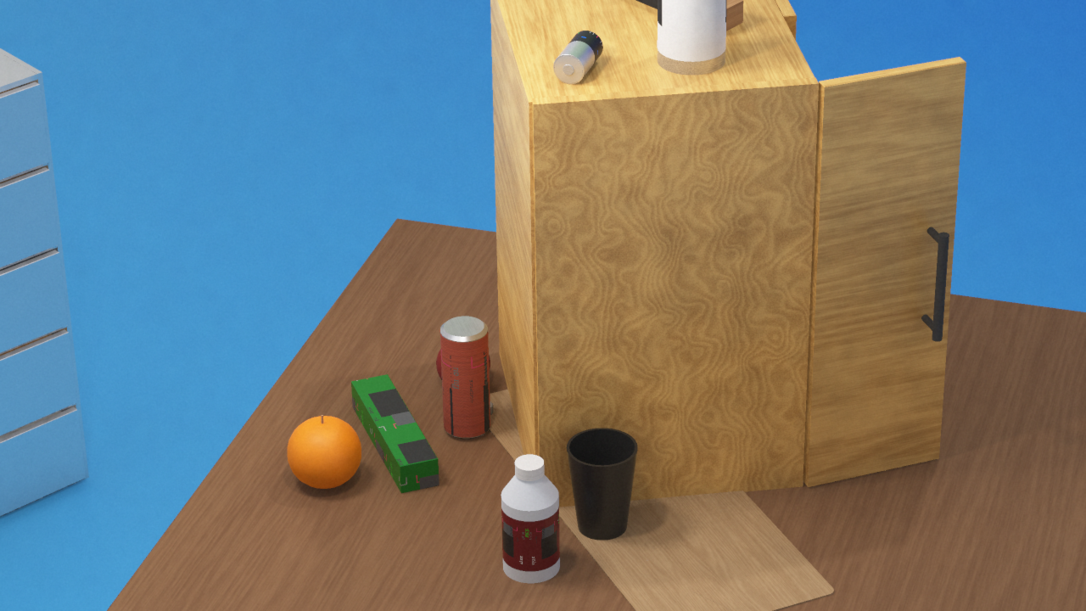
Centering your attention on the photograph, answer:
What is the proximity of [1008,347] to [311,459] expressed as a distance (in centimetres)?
85.5

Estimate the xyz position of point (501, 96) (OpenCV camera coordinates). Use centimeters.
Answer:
(-4.6, -22.8, 301.5)

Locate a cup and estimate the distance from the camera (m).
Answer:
(601, 480), 2.888 m

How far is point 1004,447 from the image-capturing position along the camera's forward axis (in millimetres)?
3085

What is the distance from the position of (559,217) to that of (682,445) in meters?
0.317

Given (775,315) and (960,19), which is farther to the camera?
(960,19)

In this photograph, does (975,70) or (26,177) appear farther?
(975,70)

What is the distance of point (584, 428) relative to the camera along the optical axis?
2947mm

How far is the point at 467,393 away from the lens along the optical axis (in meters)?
3.076

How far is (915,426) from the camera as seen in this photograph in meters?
3.028

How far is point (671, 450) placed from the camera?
2975 mm

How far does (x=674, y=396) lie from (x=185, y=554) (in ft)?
1.783

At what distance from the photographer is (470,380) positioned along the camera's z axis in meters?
3.069

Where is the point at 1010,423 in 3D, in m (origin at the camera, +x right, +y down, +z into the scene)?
(0.527, 0.134, 3.127)

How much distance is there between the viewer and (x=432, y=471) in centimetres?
302.2

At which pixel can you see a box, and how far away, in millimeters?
(394,434), 3060 millimeters

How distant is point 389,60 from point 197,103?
1.450 feet

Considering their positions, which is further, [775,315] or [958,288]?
[958,288]

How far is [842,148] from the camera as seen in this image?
2818mm
